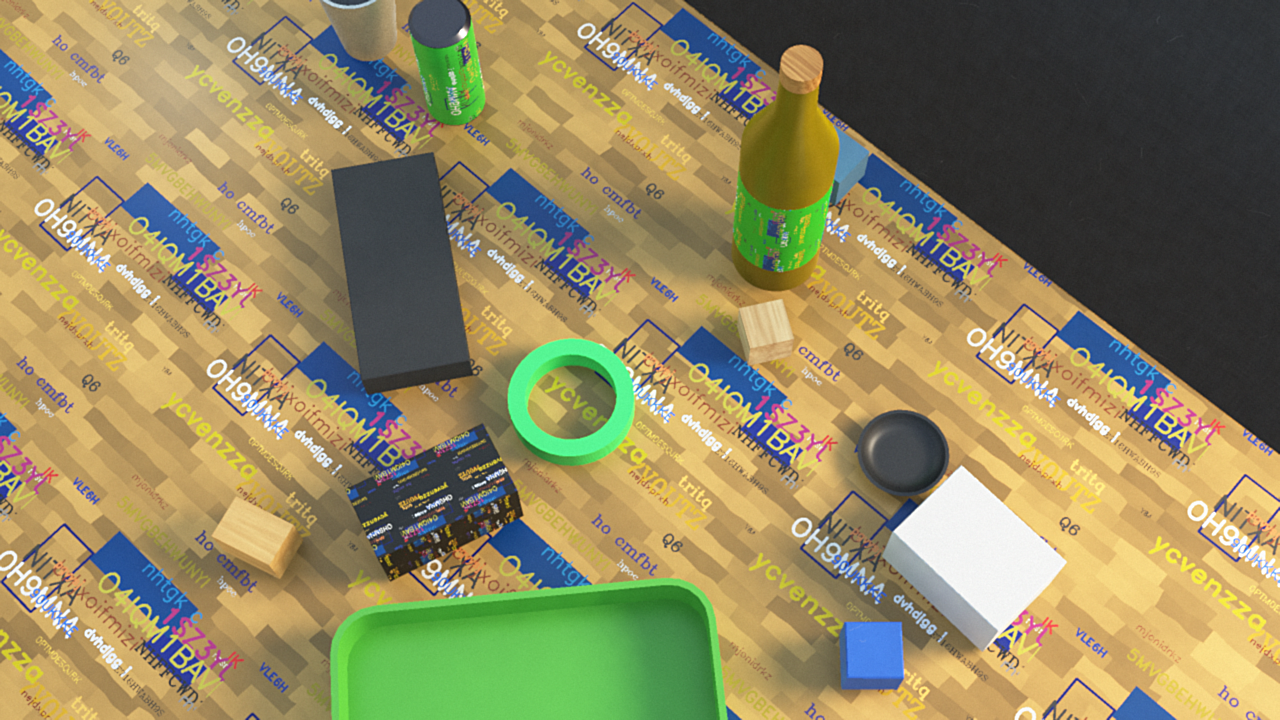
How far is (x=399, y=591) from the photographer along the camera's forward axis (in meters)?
1.367

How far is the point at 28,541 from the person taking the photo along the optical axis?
54.57 inches

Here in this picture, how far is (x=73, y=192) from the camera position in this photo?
1.510 meters

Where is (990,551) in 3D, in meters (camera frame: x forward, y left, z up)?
(1.304, -0.269, -0.147)

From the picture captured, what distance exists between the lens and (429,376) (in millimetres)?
1422

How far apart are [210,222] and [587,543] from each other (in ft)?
1.466

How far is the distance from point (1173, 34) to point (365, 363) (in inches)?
32.24

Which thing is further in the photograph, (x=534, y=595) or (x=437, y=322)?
(x=437, y=322)

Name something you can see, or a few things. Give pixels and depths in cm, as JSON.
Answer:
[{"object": "bowl", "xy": [903, 452], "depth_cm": 140.4}, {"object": "block", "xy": [257, 537], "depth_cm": 134.3}]

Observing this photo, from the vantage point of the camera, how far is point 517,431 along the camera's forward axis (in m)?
1.400

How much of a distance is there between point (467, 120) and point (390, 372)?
261mm

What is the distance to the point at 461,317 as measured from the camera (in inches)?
56.01

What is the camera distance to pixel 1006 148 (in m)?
1.959

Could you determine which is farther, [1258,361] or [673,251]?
[1258,361]

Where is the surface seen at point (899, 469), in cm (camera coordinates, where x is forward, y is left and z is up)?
(139.8, -21.4, -9.0)

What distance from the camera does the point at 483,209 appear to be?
1.500 m

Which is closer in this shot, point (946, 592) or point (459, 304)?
point (946, 592)

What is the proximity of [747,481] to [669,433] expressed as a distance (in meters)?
0.077
